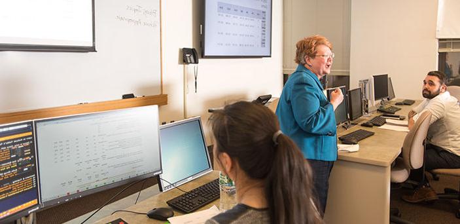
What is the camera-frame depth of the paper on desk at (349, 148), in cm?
259.8
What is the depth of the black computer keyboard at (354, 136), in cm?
300.6
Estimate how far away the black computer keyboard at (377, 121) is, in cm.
361.5
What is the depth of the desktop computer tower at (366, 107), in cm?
399.2
